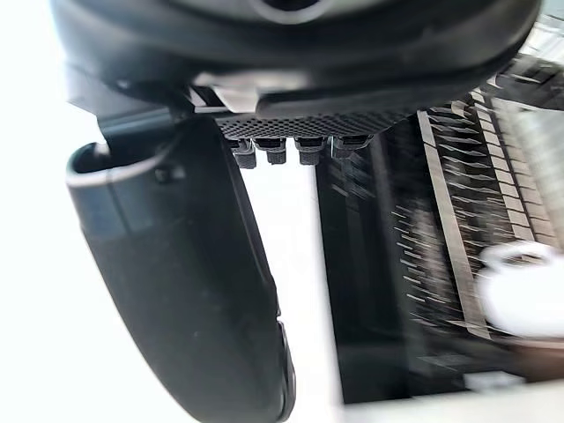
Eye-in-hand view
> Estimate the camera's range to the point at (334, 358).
0.250 meters
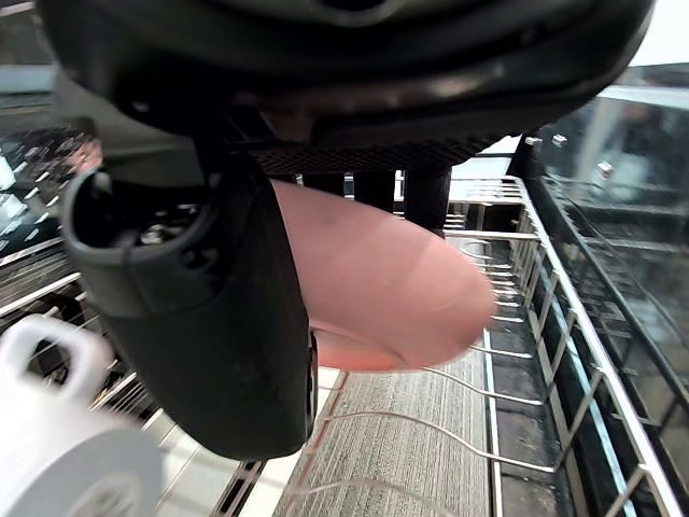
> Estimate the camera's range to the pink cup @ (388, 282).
0.096 meters
